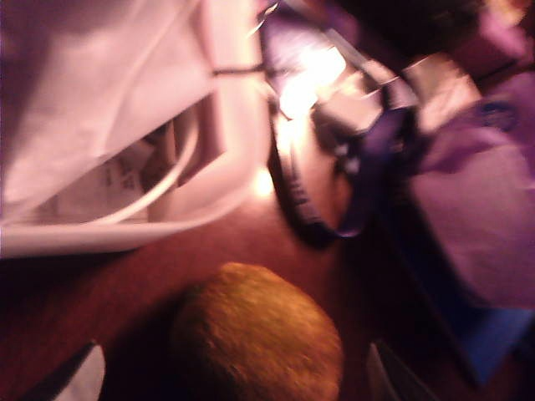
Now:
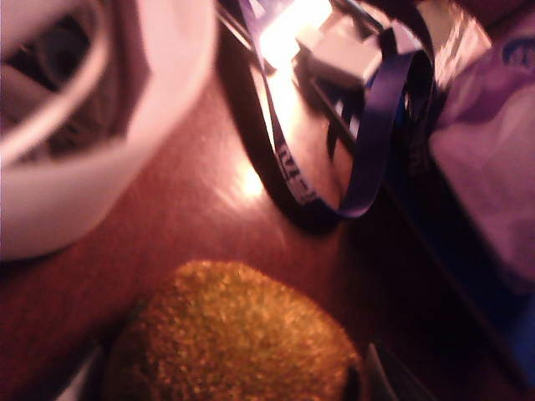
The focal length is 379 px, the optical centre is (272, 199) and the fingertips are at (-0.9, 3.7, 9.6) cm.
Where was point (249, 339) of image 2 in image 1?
[270, 316]
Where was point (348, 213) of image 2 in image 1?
[344, 233]
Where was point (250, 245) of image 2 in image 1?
[267, 252]
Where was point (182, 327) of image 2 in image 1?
[228, 305]
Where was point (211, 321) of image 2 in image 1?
[247, 303]
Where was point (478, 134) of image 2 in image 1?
[450, 181]
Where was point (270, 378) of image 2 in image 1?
[279, 340]
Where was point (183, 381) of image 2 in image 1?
[228, 338]
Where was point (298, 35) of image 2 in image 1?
[316, 88]
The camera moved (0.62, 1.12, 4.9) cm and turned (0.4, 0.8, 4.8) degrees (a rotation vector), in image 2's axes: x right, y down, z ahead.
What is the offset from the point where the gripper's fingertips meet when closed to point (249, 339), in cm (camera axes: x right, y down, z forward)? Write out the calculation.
Match in image 1: (270, 316)
Lens distortion: small
Corrected for the turn = (270, 316) rotated by (-0.4, -0.8, -4.8) degrees = (275, 319)
Disparity in x = 275 - 249 = 26 px
Pixels from centre = 275 - 272 = 3 px
Depth = (focal length × move right - pixels from centre × move ahead) / disparity = (379 × 0.62 - 3 × 4.9) / 26 = (234.98 - 14.7) / 26 = 220.28 / 26 = 8.5 cm
Right of the camera = (x - centre x) × depth / focal length = (249 - 272) × 8.5 / 379 = -0.5 cm
Down from the camera = (y - centre y) × depth / focal length = (339 - 199) × 8.5 / 379 = 3.1 cm
From the fingertips = (right, down, depth) - fingertips = (-0.5, 3.1, 8.5) - (-0.9, 3.7, 9.6) = (0.4, -0.6, -1.1) cm
Between the fingers? maybe
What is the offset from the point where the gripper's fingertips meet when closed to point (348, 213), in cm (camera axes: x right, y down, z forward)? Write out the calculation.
Match in image 1: (344, 233)
Lens distortion: small
Corrected for the turn = (344, 233) rotated by (-0.4, -0.8, -4.8) degrees = (341, 230)
Disparity in y = 230 - 213 = 17 px
Pixels from centre = 230 - 199 = 31 px
Depth = (focal length × move down - pixels from centre × move ahead) / disparity = (379 × 1.12 - 31 × 4.9) / 17 = (424.48 - 151.9) / 17 = 272.58 / 17 = 16.0 cm
Right of the camera = (x - centre x) × depth / focal length = (348 - 272) × 16.0 / 379 = 3.2 cm
Down from the camera = (y - centre y) × depth / focal length = (213 - 199) × 16.0 / 379 = 0.6 cm
From the fingertips = (right, down, depth) - fingertips = (3.2, 0.6, 16.0) - (-0.9, 3.7, 9.6) = (4.1, -3.1, 6.4) cm
Between the fingers? no
